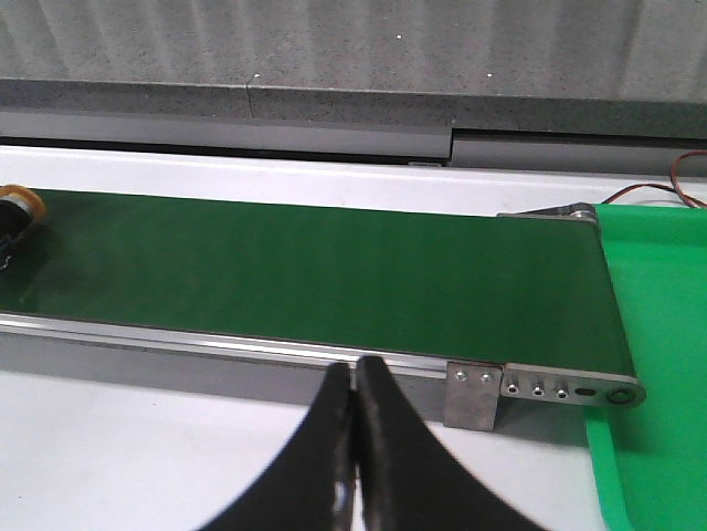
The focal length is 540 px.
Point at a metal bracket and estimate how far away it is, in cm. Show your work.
Pixel: (474, 396)
Opposite edges: (445, 394), (498, 398)
Apparent span = √((498 - 445)² + (398 - 394)²) = 53 px
Actual span ≈ 3.3 cm
Distance = focal length × actual span / apparent span = 540 × 3.3 / 53 = 33.6 cm
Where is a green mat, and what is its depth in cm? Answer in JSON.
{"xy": [663, 333], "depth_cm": 43.5}
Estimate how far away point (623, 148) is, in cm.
59.4
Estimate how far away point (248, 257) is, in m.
0.423
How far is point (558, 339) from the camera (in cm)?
34.8
